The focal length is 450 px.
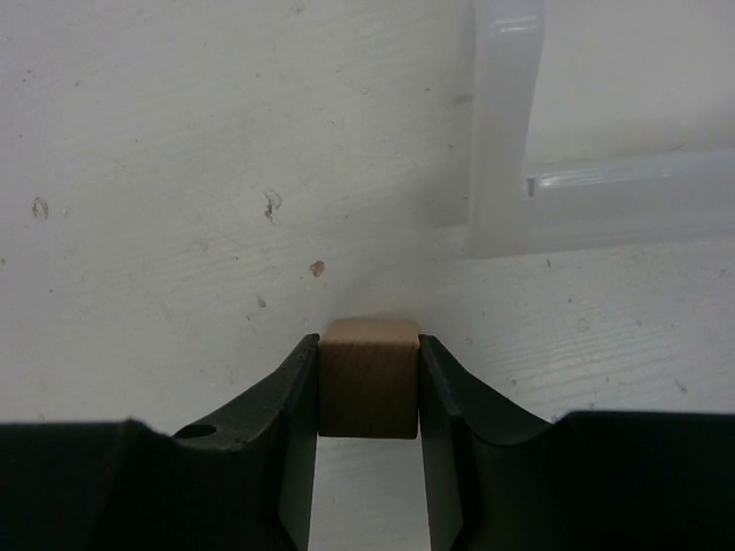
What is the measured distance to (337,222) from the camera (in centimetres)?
15.5

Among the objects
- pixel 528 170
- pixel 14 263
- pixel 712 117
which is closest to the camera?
pixel 528 170

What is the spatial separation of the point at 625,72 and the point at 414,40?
0.067m

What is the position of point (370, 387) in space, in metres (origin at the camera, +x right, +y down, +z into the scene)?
(-0.002, 0.030, 0.129)

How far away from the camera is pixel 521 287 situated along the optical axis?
15.1 cm

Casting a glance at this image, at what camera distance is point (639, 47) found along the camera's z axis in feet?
0.454

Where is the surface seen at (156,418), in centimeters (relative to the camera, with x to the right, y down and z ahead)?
(-8.3, 5.1, 17.0)

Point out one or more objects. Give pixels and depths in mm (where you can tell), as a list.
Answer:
- plastic tray [505, 115]
- tan block [368, 385]: 129 mm

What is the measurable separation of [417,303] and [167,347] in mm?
93

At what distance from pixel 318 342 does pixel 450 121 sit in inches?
3.25

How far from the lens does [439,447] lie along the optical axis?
3.90 inches

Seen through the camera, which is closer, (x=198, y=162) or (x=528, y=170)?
(x=528, y=170)

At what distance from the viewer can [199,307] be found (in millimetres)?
163

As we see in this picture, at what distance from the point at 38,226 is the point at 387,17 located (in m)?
0.146

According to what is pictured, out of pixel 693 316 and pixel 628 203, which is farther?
pixel 693 316

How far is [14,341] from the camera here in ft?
0.564

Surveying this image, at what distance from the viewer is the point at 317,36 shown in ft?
0.482

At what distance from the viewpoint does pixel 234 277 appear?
160mm
